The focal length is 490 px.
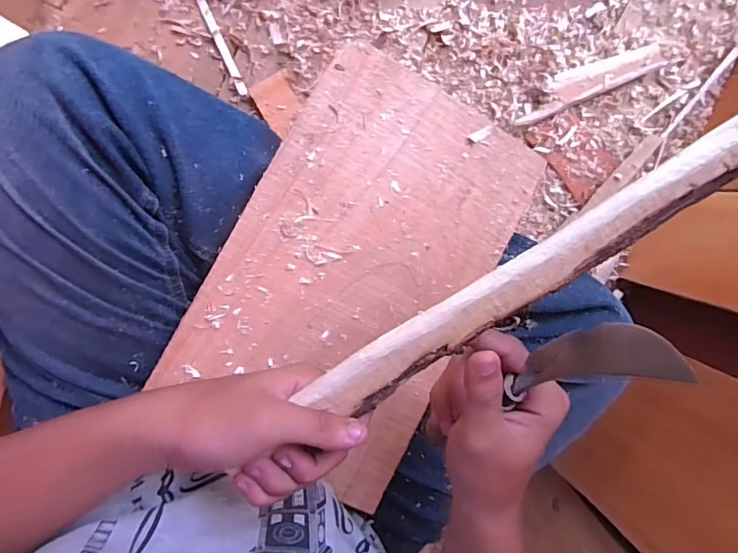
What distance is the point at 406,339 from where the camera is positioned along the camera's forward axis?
25.2cm

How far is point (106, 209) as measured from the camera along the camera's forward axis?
0.320 metres

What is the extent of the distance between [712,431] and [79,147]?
1.731ft

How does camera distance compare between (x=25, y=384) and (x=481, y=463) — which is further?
(x=25, y=384)

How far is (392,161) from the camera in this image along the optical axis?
1.273 ft

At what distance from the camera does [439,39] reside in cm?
54.0

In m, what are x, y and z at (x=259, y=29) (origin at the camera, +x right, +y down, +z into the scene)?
(-0.117, -0.264, 0.521)

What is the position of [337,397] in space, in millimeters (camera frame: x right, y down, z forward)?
(-17, 65, 263)

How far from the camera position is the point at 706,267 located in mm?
499

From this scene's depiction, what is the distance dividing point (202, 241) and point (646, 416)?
445mm

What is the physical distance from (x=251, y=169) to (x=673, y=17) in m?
0.522

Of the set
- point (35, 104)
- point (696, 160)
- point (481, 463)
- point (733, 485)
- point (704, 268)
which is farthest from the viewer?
point (704, 268)

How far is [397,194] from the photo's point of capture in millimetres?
389

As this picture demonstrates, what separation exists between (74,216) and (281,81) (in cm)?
28.4

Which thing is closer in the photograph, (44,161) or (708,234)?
(44,161)

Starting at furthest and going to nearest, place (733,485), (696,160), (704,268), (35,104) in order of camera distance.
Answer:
(704,268)
(733,485)
(35,104)
(696,160)

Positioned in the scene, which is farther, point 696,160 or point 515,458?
point 515,458

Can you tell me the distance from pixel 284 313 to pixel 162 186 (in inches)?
4.90

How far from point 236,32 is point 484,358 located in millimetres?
453

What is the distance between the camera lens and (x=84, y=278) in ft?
1.115

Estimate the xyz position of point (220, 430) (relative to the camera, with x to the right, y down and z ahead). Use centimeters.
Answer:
(-7.3, 7.7, 24.1)

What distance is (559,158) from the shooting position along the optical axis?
567 mm

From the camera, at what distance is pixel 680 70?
0.570 meters
